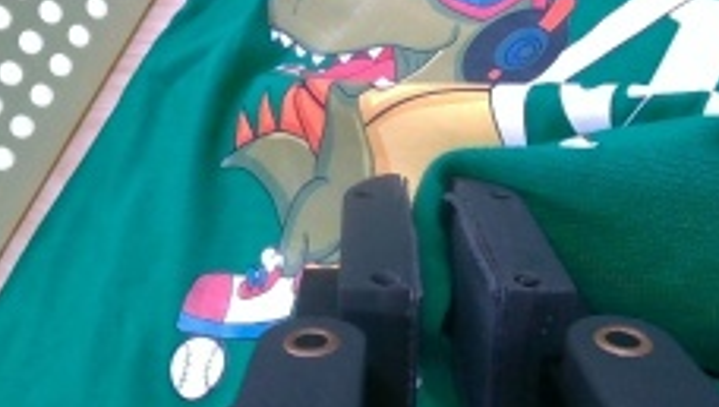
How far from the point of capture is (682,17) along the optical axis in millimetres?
180

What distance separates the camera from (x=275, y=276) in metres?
0.202

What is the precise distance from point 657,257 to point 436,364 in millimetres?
35

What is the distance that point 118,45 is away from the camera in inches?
11.94

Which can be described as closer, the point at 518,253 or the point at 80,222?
the point at 518,253

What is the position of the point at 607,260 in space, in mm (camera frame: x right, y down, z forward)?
(37, 8, 102)

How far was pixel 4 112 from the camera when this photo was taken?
0.269 metres

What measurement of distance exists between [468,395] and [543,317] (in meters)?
0.017

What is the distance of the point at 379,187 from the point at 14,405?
0.178 m

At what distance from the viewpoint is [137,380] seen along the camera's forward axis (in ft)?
0.684

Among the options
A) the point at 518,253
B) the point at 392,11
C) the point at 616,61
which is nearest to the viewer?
the point at 518,253

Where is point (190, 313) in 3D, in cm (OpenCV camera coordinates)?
(-5.2, 3.4, 21.1)

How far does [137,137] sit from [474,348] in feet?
0.707

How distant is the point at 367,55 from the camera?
0.755 feet

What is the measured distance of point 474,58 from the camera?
0.209 metres

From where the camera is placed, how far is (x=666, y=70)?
17.6 centimetres

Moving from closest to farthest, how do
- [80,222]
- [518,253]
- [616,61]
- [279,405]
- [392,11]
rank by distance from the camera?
[279,405]
[518,253]
[616,61]
[392,11]
[80,222]

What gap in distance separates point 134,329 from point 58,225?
75 millimetres

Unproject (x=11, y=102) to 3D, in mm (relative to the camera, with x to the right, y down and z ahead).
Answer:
(-138, -40, 270)

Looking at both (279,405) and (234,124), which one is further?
(234,124)

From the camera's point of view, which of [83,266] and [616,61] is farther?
[83,266]

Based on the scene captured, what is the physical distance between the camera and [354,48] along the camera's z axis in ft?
0.768
